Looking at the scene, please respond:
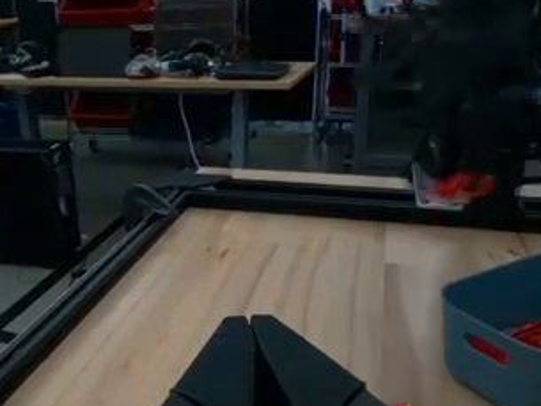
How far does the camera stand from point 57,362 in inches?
16.50

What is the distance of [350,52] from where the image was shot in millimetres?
3543

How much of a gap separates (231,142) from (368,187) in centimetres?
218.8

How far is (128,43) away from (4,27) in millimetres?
1403

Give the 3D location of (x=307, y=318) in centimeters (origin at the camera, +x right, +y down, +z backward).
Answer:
(3.0, 9.9, -49.6)

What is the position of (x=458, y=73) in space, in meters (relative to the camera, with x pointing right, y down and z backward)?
(0.126, -0.088, -0.421)

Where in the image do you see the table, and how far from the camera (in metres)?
(210, 296), 0.526 metres

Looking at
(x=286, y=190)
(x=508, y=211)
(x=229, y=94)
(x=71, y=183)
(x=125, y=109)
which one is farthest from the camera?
(x=125, y=109)

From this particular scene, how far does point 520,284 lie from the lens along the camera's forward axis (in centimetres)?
46.2

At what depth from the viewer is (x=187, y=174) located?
0.82 meters

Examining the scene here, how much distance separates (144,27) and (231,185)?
2831 mm

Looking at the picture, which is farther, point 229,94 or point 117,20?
point 117,20

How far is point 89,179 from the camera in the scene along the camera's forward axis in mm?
3470

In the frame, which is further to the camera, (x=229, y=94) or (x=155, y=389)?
(x=229, y=94)

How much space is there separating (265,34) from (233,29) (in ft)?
1.93

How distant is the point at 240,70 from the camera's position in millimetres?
2543

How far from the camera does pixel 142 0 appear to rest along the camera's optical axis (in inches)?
137.84

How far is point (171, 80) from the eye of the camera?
7.963 ft
